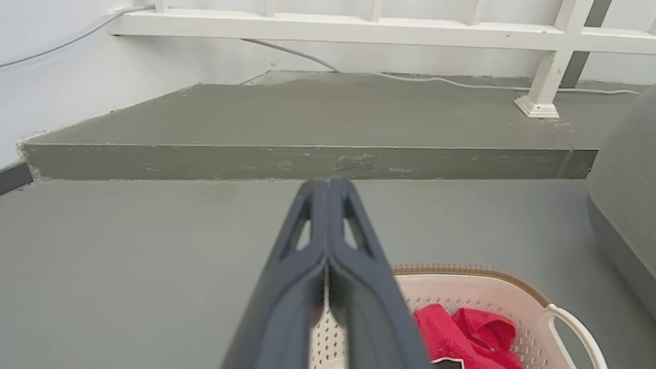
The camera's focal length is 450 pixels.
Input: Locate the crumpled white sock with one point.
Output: No crumpled white sock visible.
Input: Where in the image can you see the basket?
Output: [545, 366]
